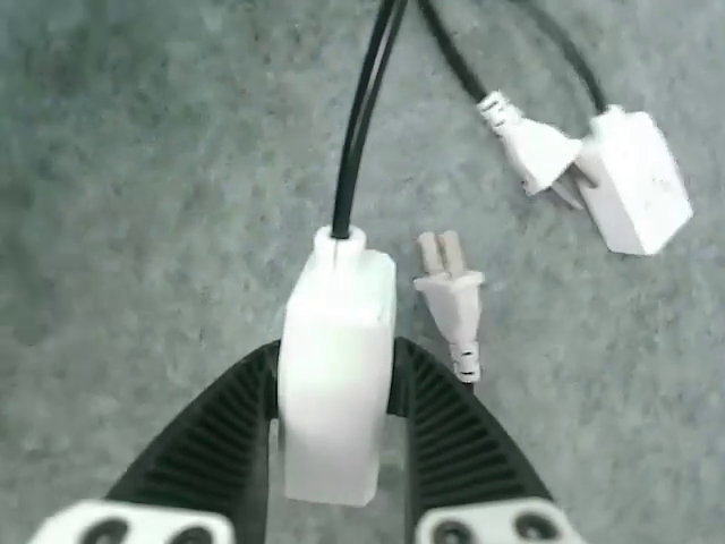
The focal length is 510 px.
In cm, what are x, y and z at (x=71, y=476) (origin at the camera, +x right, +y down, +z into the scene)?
(-8.1, 6.0, 14.7)

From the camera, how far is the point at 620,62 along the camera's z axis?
0.724ft

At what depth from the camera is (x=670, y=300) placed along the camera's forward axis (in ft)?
0.765

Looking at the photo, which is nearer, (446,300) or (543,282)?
(446,300)

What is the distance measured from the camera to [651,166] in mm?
200

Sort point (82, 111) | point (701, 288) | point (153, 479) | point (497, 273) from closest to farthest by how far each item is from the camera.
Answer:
1. point (153, 479)
2. point (82, 111)
3. point (497, 273)
4. point (701, 288)

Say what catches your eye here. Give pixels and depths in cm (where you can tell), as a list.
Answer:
- white outlet socket block [334, 387]
- loose white two-prong plug [450, 299]: 17.1 cm

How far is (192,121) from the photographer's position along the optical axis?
157mm

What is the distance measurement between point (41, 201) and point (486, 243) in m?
0.148

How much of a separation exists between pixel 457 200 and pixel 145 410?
0.127m

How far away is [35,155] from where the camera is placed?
0.468ft

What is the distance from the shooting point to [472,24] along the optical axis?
0.194 m

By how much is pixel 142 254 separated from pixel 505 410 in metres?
0.144

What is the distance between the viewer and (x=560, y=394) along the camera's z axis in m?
0.211

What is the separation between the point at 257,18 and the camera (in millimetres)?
164

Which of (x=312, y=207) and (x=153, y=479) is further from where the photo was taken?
(x=312, y=207)

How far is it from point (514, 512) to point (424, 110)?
0.144 meters

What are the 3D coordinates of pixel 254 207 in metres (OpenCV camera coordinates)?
(-0.033, -0.019, 0.165)
